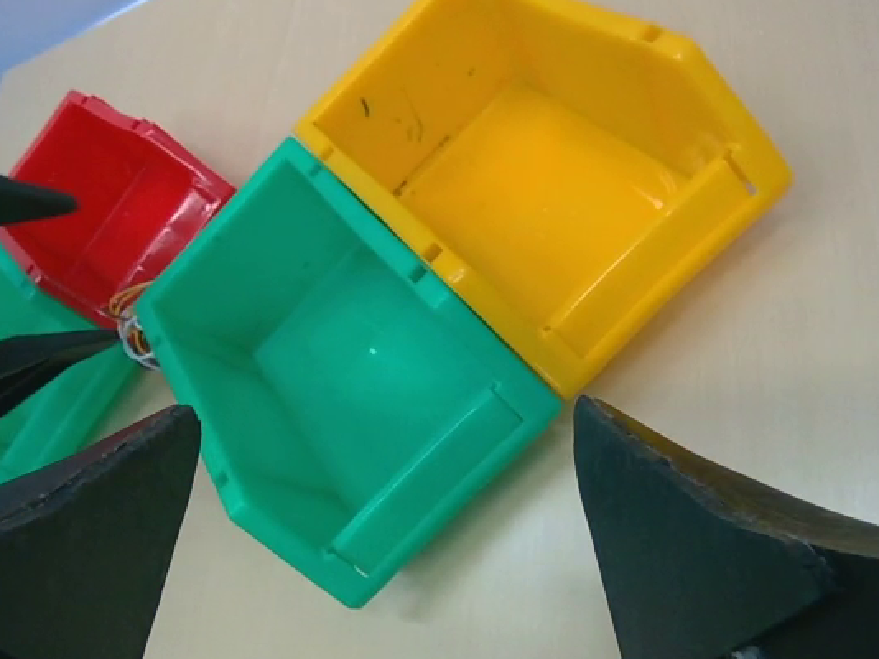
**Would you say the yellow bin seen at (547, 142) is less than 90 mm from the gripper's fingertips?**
no

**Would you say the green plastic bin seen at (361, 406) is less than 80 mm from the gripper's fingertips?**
no

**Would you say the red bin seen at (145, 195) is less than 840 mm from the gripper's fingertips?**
yes

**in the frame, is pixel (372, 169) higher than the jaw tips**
yes

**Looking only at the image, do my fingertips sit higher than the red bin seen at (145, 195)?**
no

